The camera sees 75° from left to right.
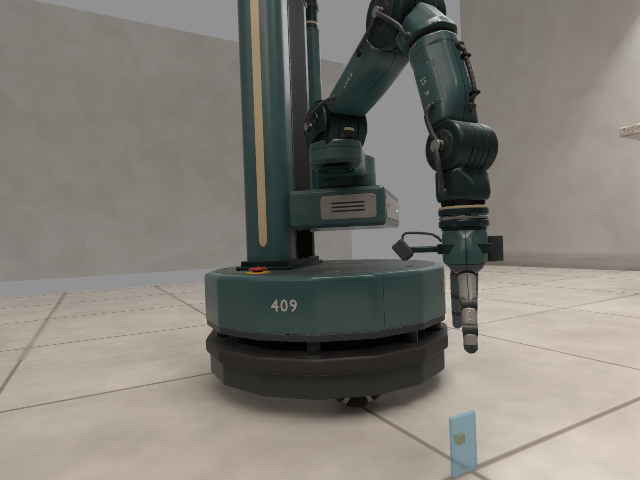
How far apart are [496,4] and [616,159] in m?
1.943

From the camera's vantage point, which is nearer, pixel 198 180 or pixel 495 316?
pixel 495 316

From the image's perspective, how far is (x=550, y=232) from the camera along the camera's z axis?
11.728 feet

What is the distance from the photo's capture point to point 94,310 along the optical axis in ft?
6.661

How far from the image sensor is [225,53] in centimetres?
544.7

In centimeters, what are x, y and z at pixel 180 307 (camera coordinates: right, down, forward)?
(-68.2, 33.0, 202.4)

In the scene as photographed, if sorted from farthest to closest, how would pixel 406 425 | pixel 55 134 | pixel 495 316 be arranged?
pixel 55 134 > pixel 495 316 > pixel 406 425

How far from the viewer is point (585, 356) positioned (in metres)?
0.988

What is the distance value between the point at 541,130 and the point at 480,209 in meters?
3.697

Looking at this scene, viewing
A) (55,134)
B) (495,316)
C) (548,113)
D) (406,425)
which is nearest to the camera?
(406,425)

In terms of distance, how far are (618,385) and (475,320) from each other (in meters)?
0.559

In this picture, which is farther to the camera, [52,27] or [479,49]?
[52,27]

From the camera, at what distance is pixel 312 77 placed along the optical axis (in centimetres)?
108.4

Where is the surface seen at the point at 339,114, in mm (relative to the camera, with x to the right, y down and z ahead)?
(35, -224, 740)

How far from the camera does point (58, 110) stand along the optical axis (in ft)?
14.887

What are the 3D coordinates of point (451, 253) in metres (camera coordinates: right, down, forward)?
(0.157, 0.016, 0.495)

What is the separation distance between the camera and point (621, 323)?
4.340ft

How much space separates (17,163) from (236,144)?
2.411 m

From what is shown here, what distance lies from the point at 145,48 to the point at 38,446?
210.16 inches

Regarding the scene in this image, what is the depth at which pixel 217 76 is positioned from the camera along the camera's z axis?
17.683 feet

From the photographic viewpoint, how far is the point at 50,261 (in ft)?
14.678

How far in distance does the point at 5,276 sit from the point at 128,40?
2971 mm

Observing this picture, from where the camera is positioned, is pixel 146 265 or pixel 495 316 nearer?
pixel 495 316
